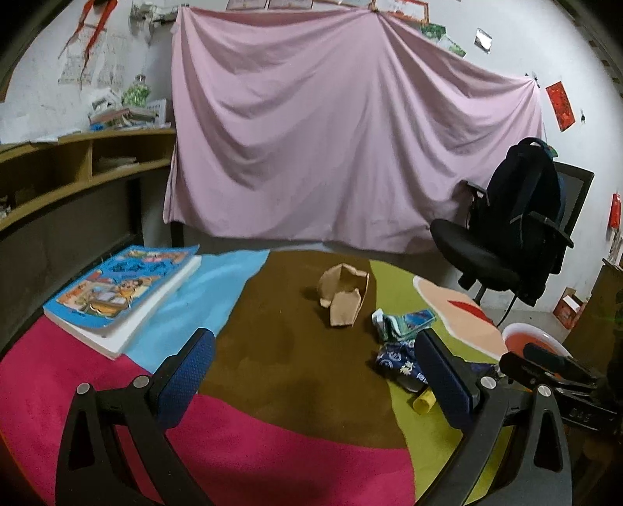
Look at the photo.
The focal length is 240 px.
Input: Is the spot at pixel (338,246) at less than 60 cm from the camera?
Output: No
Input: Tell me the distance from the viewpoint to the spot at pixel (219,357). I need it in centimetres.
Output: 16.5 cm
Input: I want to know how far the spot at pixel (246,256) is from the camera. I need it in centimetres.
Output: 34.2 cm
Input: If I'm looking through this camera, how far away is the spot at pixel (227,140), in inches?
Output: 32.7 in
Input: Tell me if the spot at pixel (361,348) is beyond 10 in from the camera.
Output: No
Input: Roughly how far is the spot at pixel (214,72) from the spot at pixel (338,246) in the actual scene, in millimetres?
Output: 983 mm
